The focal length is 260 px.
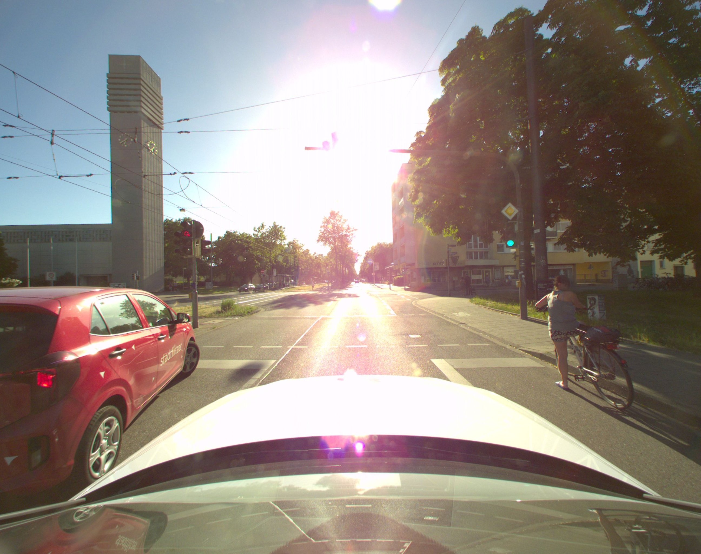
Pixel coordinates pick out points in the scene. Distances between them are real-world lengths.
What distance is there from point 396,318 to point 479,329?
10.1 ft

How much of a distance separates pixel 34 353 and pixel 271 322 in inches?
317

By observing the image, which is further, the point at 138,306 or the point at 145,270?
the point at 145,270

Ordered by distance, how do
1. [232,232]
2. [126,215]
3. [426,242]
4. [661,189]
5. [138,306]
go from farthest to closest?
[232,232] → [126,215] → [426,242] → [661,189] → [138,306]

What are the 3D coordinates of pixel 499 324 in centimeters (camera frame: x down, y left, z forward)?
(147, -435, 793)

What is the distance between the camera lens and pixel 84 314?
205 centimetres

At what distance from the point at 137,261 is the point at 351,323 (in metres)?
50.1

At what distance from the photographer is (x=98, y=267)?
187 ft

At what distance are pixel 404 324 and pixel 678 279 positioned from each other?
23.3 m

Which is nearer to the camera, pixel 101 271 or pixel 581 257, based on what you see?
pixel 581 257

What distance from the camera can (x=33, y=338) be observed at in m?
1.75

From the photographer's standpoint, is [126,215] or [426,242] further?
[126,215]

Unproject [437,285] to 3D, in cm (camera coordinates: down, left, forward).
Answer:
(150, -1259, 4007)

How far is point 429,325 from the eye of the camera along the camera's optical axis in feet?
27.6

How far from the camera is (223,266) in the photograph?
67.6 metres

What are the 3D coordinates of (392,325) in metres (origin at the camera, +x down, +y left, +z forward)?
(1.61, -1.18, 8.48)

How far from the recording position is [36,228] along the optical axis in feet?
186

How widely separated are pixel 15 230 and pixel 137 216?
38.9 m

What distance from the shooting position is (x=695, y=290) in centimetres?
1177

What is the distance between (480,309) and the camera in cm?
1106

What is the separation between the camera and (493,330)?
286 inches

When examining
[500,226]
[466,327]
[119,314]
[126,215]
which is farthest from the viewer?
[126,215]

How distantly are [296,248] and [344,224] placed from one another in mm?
17288
